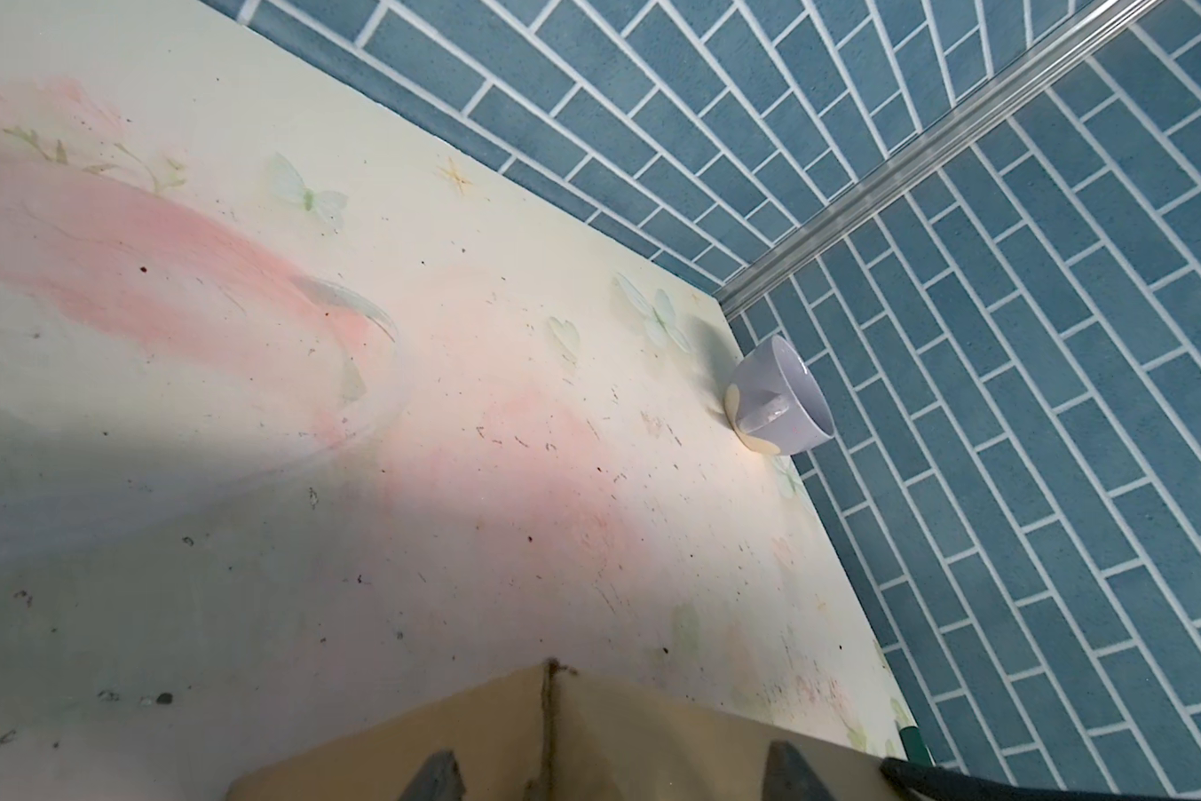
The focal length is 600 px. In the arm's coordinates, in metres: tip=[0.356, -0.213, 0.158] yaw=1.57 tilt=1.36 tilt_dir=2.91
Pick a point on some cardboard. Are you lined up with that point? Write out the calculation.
Cardboard: at (608, 773)
Where the gripper would land if lowered vertically: (600, 773)
Gap right in the image ≈ -0.001 m
Gap up in the image ≈ -0.001 m
Image right, in the arm's axes = (cos(yaw), sin(yaw)) = (cos(1.57), sin(1.57)) = (0.001, 1.000)
Image up, in the arm's axes = (-sin(yaw), cos(yaw)) = (-1.000, 0.001)
Move = gap right × image right + gap up × image up = -0.001 × (0.001, 1.000) + (-0.001) × (-1.000, 0.001) = (0.001, -0.001) m
Goal = tip + move = (0.356, -0.213) + (0.001, -0.001) = (0.357, -0.214) m
Distance to move = √(0.001² + (-0.001)²) = 0.001 m
Lined up (within 0.02 m)? 0.001 < 0.02, so yes
